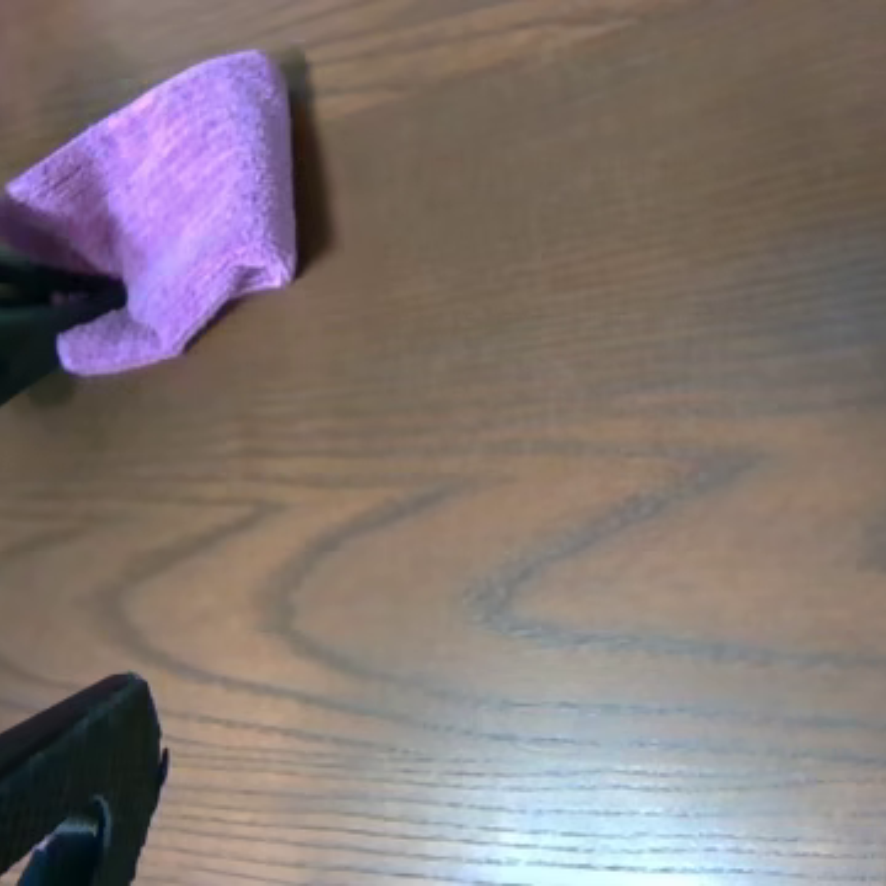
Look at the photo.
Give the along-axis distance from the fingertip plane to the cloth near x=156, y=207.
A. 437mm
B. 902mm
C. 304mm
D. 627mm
C
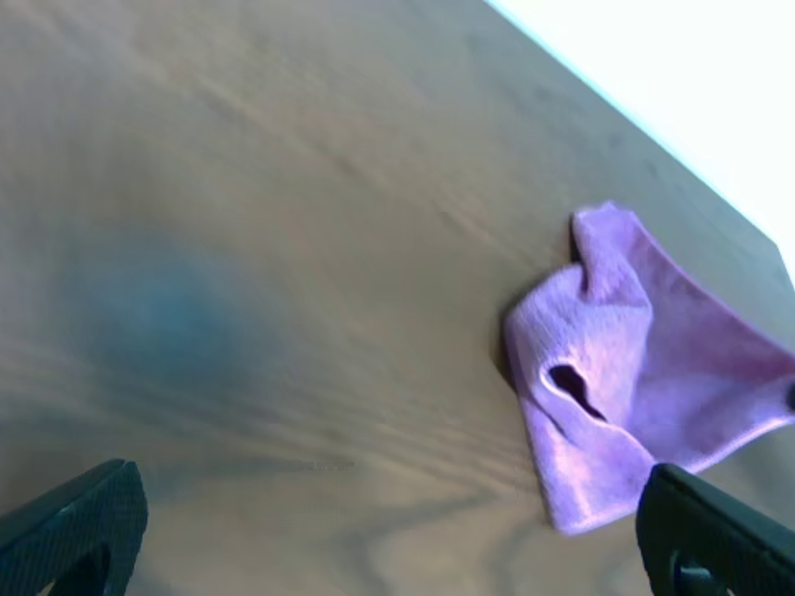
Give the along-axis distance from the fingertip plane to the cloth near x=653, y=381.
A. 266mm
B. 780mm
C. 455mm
A
